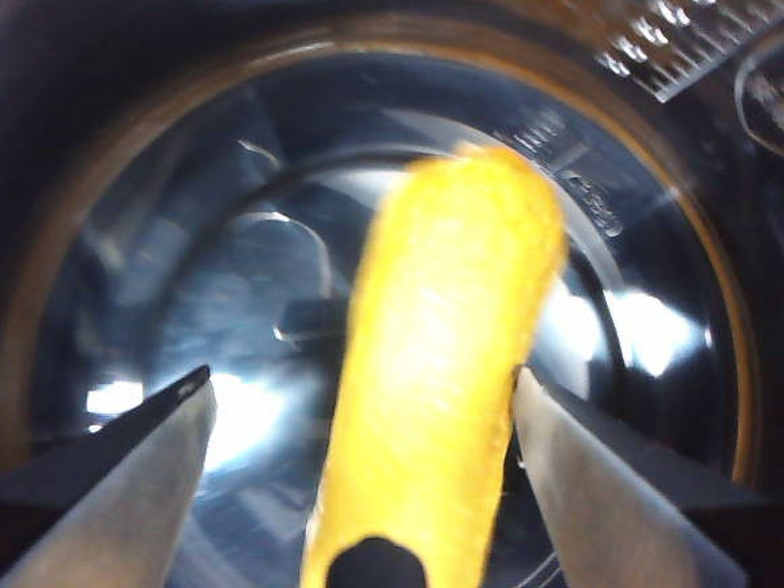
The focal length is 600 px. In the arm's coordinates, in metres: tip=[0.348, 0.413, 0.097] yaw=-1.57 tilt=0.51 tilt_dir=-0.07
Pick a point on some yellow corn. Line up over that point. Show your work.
Yellow corn: at (445, 388)
Spot straight below the gripper: (365, 380)
Offset right in the image ≈ 0.015 m
Offset up in the image ≈ -0.001 m
Image right, in the arm's axes = (cos(yaw), sin(yaw)) = (cos(-1.57), sin(-1.57)) = (0.001, -1.000)
Image up, in the arm's axes = (-sin(yaw), cos(yaw)) = (1.000, 0.001)
Move = offset right × image right + offset up × image up = 0.015 × (0.001, -1.000) + (-0.001) × (1.000, 0.001) = (-0.001, -0.015) m
New position = tip + move = (0.348, 0.413) + (-0.001, -0.015) = (0.347, 0.398) m
Distance to move = √((-0.001)² + (-0.015)²) = 0.015 m
Lined up before moving (within 0.02 m)? 0.015 < 0.02, so yes
